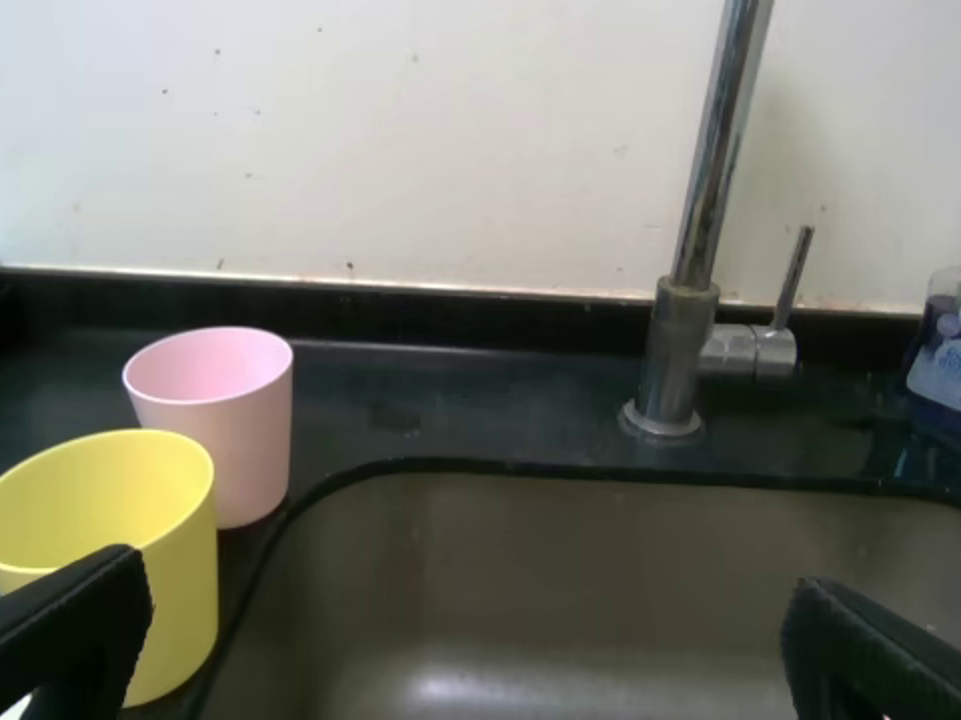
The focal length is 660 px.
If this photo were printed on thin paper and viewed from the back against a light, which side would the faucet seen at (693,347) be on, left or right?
Left

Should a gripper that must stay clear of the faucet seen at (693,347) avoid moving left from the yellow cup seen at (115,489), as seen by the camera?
No

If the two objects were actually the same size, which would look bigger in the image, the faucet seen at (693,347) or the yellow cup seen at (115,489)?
The yellow cup

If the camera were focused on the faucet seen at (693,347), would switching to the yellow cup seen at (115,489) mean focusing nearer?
Yes

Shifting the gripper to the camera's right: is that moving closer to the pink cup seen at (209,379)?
No

